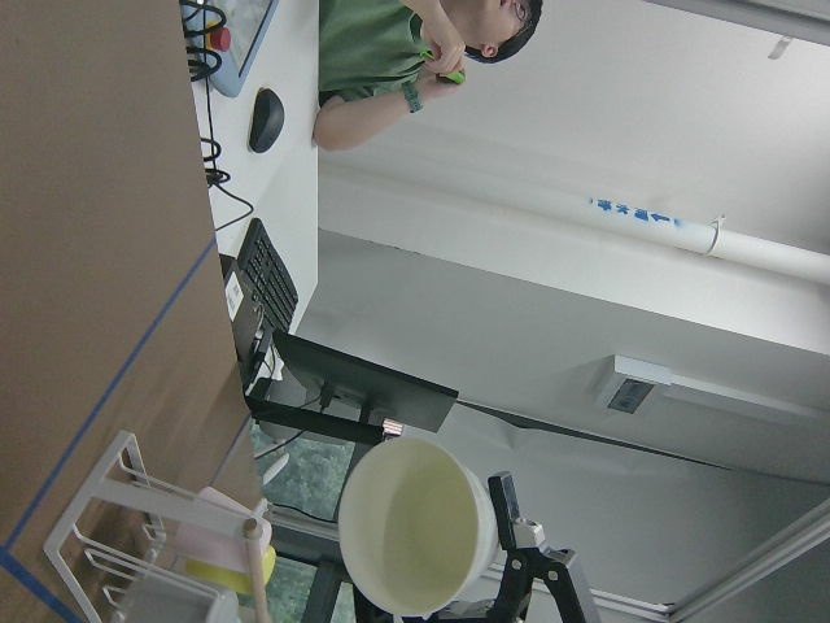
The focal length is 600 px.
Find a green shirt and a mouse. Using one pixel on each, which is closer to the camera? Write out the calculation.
Green shirt: pixel (372, 44), depth ≈ 133.5 cm
Mouse: pixel (269, 110), depth ≈ 102.3 cm
Compare the depths: 102.3 < 133.5
Closer: mouse
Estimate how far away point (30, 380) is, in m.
0.47
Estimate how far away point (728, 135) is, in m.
2.47
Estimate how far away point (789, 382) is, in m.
2.46
